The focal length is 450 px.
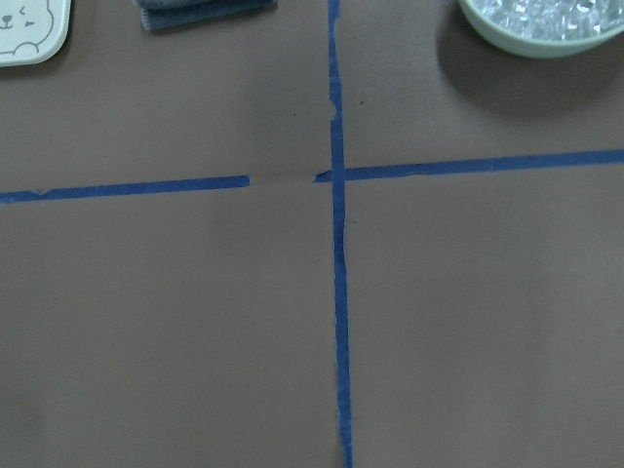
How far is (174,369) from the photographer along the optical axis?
35.8 centimetres

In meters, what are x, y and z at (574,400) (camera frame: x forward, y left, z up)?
(0.304, -0.177, -0.114)

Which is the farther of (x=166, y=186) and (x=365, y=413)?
(x=166, y=186)

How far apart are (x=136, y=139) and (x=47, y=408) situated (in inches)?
9.33

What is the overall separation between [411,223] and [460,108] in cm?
9.5

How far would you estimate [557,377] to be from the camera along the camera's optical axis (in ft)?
1.01

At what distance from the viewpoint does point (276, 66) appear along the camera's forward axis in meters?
0.37

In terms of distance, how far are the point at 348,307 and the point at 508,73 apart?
213 millimetres

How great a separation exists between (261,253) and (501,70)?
230 mm

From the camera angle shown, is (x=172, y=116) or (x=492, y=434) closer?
(x=492, y=434)

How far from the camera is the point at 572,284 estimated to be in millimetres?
313

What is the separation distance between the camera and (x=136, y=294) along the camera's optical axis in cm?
37.1

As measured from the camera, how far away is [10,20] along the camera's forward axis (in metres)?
0.42

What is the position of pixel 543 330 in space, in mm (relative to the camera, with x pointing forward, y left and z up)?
(313, -160, -68)

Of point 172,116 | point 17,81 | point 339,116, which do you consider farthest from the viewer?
point 17,81

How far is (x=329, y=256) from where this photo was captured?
346 mm

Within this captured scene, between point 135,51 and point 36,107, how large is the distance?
106 millimetres

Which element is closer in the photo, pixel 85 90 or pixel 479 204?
pixel 479 204

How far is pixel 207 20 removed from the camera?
1.275ft

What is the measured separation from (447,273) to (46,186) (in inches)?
13.69

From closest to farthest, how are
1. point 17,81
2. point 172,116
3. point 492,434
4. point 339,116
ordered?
point 492,434, point 339,116, point 172,116, point 17,81

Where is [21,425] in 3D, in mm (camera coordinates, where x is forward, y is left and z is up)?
(377, 245, -162)

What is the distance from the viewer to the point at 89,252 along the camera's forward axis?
0.38m
